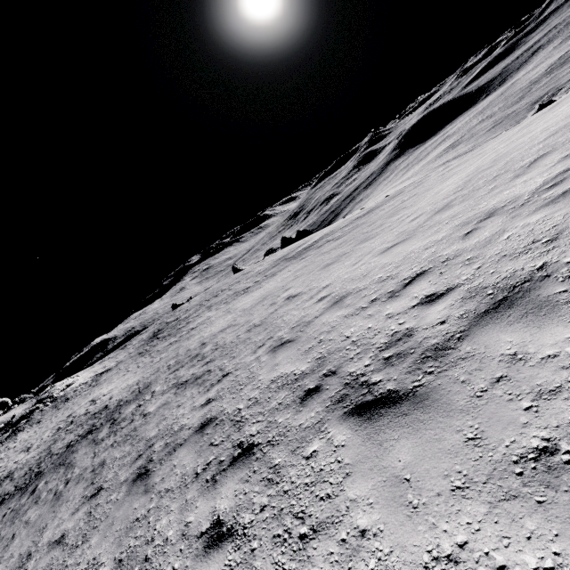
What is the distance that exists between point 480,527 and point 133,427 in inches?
449

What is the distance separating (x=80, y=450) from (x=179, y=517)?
1233 centimetres

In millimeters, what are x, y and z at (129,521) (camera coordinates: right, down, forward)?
(-2671, 4064, 4898)

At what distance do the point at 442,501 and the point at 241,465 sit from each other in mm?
2888

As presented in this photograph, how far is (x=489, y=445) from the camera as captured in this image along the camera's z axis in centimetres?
200

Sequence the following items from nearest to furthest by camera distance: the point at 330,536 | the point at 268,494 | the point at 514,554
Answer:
the point at 514,554 → the point at 330,536 → the point at 268,494

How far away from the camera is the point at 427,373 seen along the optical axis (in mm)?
3008

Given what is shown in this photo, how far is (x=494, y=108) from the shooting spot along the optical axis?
77812 mm

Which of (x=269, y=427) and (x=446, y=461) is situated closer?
(x=446, y=461)

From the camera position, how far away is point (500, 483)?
1778 mm

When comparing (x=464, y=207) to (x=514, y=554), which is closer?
(x=514, y=554)

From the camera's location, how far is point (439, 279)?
457cm

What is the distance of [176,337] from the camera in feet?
81.3

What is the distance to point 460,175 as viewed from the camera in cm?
1067

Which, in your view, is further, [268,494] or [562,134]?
[562,134]

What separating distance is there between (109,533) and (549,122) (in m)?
14.0

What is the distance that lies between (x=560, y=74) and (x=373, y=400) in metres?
91.7

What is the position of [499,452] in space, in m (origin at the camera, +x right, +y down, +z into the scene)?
(1.44, 1.13, 1.92)

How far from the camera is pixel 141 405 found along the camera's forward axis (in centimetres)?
1241

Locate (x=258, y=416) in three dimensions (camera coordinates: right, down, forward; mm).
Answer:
(-445, 2224, 4824)

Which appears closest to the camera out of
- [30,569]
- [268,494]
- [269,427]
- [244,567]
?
[244,567]

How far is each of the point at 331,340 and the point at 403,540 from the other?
3.50 metres

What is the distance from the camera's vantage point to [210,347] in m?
13.2
